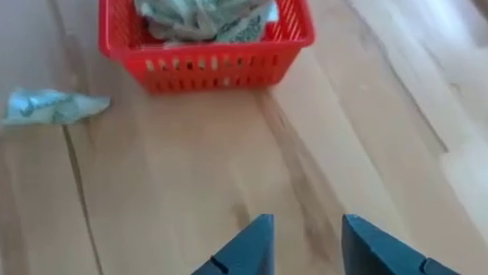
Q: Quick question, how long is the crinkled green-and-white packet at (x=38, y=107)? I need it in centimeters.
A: 5.8cm
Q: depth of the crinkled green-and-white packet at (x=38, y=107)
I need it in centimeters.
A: 21.2cm
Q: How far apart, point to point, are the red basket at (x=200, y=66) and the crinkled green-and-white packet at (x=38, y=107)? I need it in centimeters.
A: 10.4cm
